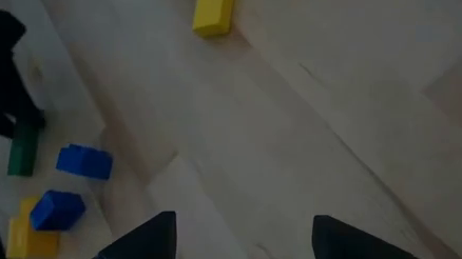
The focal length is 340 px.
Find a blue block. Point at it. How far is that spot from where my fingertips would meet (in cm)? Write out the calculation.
Where the fingertips would meet: pixel (250, 223), depth ≈ 10.9 cm
Blue block: pixel (59, 210), depth ≈ 28.8 cm
Forward = object depth − fingertip depth = 28.8 − 10.9 = 17.9 cm
Right of the fingertips ≈ -14.4 cm
Down from the fingertips ≈ 1.9 cm
Total distance = √(forward² + right² + down²) = √(17.9² + (-14.4)² + 1.9²) = 23.1 cm
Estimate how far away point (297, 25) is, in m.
0.227
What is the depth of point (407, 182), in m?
0.179
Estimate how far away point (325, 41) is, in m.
0.215
